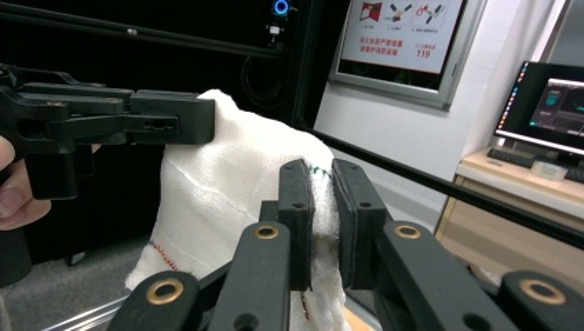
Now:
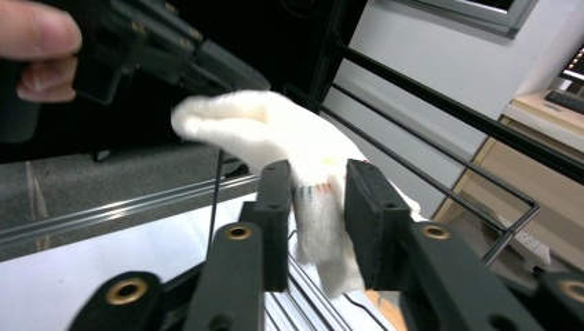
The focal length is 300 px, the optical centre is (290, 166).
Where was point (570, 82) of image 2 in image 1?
[504, 139]
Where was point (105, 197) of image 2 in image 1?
[80, 305]
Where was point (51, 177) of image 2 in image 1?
[19, 290]
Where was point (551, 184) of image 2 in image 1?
[514, 231]
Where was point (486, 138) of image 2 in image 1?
[448, 197]
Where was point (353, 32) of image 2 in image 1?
[315, 117]
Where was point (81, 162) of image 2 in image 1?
[54, 268]
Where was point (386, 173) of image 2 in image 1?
hidden
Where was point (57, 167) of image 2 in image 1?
[25, 278]
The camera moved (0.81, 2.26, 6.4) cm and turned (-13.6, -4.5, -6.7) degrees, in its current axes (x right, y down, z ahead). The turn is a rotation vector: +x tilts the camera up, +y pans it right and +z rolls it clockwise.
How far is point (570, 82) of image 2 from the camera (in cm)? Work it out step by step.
Match in image 1: (504, 139)
Lens distortion: small
Corrected for the turn = (504, 139) rotated by (13.6, 4.5, 6.7) degrees = (558, 90)
Parallax in x = 558 - 570 = -12 px
Pixels from centre = 558 - 290 = 268 px
Depth = (focal length * move right - pixels from centre * move ahead) / parallax = (300 * 0.81 - 268 * 6.4) / (-12) = (243 - 1715.2) / (-12) = -1472.2 / (-12) = 122.7 cm
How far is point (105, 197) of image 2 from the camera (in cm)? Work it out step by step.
Match in image 1: (80, 305)
Lens distortion: small
Corrected for the turn = (80, 305) rotated by (13.6, 4.5, 6.7) degrees = (116, 201)
Parallax in x = 116 - 105 = 11 px
Pixels from centre = 116 - 290 = -174 px
Depth = (focal length * move right - pixels from centre * move ahead) / parallax = (300 * 0.81 - (-174) * 6.4) / 11 = (243 - (-1113.6)) / 11 = 1356.6 / 11 = 123.3 cm
